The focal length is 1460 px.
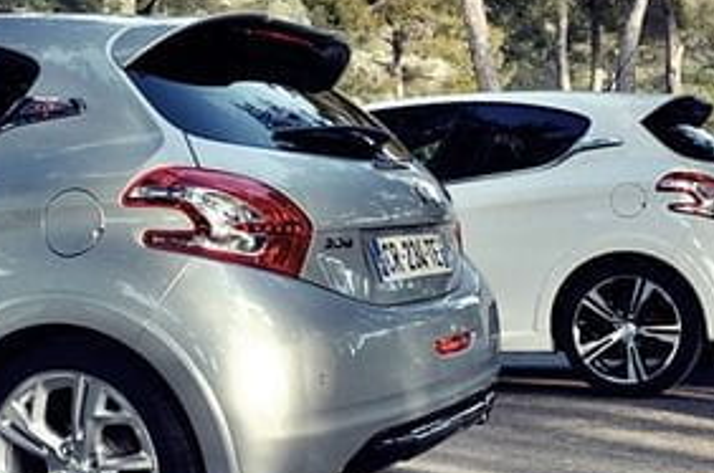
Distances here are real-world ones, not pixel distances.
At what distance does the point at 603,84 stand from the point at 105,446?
163 feet

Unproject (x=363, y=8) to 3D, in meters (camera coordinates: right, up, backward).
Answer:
(0.14, 5.94, -38.22)

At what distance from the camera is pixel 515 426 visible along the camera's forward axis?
713cm

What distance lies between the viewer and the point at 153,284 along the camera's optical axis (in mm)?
3904

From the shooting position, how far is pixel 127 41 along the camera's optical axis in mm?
4300

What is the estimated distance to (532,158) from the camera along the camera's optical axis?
8183mm

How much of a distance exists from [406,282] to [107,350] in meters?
0.95

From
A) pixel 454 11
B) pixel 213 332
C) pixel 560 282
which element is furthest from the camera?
pixel 454 11

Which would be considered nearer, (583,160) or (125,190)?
(125,190)

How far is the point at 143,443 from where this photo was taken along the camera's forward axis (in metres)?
4.00

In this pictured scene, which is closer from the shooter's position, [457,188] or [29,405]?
[29,405]

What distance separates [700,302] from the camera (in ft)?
25.8

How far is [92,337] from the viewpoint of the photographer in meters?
4.00

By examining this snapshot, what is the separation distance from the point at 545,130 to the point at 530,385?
4.86 ft

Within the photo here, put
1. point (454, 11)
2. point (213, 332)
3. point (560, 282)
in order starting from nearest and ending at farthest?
1. point (213, 332)
2. point (560, 282)
3. point (454, 11)

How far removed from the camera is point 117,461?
4.04 metres

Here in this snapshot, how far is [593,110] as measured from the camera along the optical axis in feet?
27.0

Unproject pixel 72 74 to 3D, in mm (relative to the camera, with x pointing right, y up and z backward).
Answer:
(-840, 479, -4243)

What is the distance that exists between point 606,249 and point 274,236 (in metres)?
4.24

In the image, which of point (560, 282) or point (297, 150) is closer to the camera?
point (297, 150)

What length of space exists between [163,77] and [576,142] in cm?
425

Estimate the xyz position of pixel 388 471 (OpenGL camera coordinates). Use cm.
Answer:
(12, -95, -589)

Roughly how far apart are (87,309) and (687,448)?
3.56 metres
